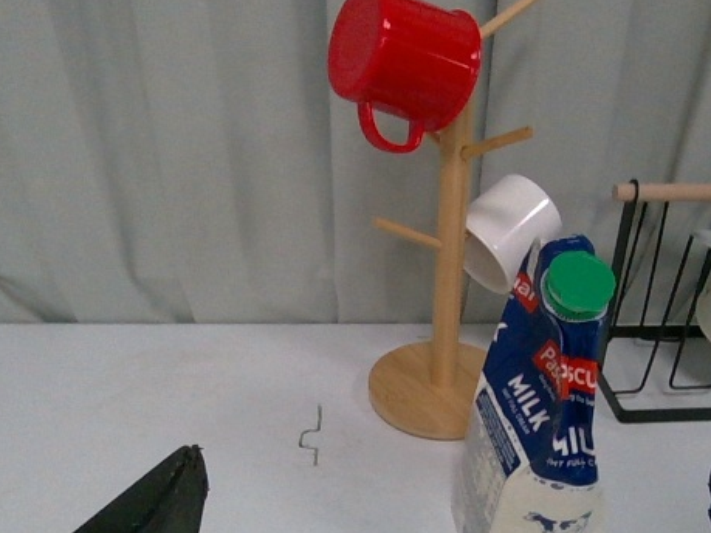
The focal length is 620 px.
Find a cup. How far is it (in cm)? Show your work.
Position in the image: (401, 53)
Edge pixels: (374, 145), (421, 1)
Size in the image = √((421 - 374)² + (145 - 1)²) = 151 px
Actual size ≈ 8.4 cm
Depth = focal length · actual size / size in the image = 620 · 8.4 / 151 = 34.5 cm
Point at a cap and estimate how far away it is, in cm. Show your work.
Position in the image: (578, 288)
Edge pixels: (547, 270), (608, 301)
Size in the image = √((608 - 547)² + (301 - 270)²) = 68 px
Actual size ≈ 3.1 cm
Depth = focal length · actual size / size in the image = 620 · 3.1 / 68 = 28.3 cm
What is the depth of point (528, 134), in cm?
36.7
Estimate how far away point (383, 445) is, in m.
0.476
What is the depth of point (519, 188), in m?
0.468
